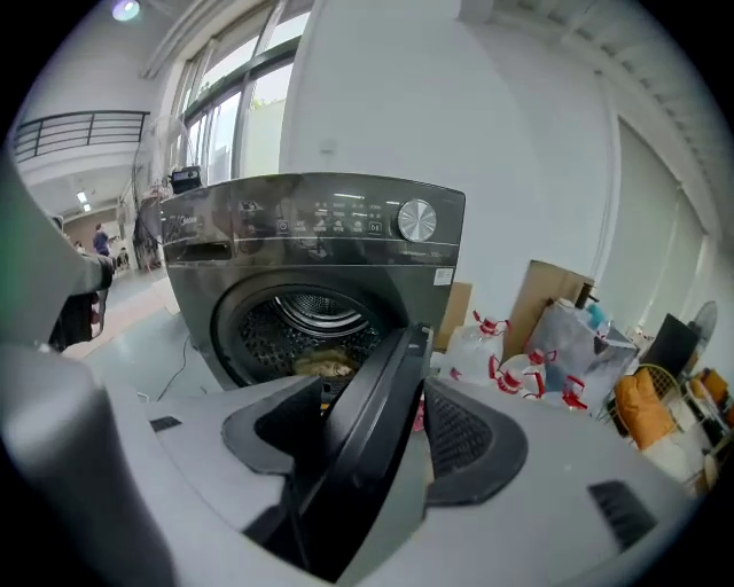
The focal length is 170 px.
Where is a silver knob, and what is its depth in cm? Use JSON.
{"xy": [416, 221], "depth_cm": 25.4}
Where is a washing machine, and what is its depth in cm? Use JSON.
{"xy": [309, 228], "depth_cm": 24.2}
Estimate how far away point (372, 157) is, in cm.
87.0
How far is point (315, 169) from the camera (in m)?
0.97
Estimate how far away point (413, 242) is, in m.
0.28
